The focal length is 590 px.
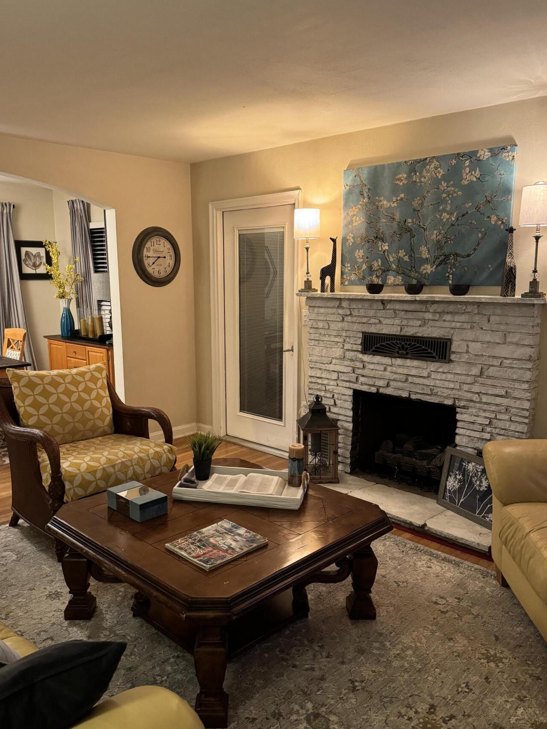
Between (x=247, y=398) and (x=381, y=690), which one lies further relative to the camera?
(x=247, y=398)

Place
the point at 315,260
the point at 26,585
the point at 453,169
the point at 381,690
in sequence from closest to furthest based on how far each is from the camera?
the point at 381,690 → the point at 26,585 → the point at 453,169 → the point at 315,260

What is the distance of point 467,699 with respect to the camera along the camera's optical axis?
2.08 m

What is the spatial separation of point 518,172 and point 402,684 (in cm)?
273

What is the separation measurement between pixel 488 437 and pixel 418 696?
1819 mm

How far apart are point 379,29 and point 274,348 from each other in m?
2.87

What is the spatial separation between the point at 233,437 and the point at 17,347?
2.55 meters

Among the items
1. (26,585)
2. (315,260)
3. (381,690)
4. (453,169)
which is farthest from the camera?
(315,260)

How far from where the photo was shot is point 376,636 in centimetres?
245

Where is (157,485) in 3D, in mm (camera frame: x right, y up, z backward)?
(-560, -584, -2786)

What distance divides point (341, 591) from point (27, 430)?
1.85 meters

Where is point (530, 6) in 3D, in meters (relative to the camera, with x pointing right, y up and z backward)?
(0.90, 1.26, -2.13)

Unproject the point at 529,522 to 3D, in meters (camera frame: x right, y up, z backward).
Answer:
(1.06, -0.66, -2.45)

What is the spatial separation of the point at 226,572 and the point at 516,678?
1182 millimetres

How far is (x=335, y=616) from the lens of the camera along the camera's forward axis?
259cm

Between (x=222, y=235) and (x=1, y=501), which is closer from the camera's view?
(x=1, y=501)

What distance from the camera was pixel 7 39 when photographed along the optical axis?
2357mm

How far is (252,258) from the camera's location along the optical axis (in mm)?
4979

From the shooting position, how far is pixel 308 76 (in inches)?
113

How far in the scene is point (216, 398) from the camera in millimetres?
5440

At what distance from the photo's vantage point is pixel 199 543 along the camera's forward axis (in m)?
2.22

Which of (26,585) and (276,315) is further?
(276,315)

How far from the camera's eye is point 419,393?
3868 mm
